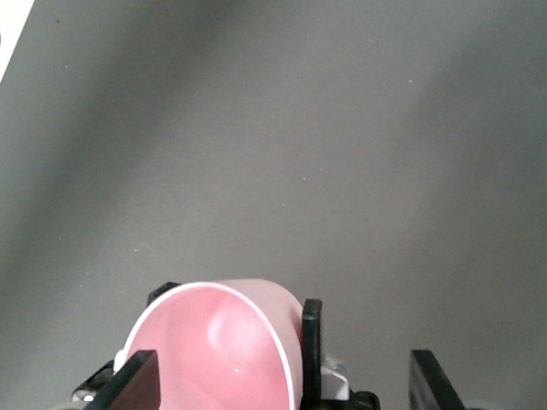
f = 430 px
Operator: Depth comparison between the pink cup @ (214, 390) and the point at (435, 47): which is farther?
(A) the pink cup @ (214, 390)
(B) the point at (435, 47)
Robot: B
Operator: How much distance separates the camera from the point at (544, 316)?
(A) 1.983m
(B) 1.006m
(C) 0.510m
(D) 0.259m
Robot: C
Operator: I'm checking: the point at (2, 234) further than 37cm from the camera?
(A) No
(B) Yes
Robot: B
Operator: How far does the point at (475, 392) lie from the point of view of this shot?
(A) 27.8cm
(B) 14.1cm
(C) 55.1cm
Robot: C
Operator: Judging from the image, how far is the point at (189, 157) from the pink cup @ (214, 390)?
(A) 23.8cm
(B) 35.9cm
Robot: B
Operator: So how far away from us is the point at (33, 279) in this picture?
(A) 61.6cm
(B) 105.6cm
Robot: A
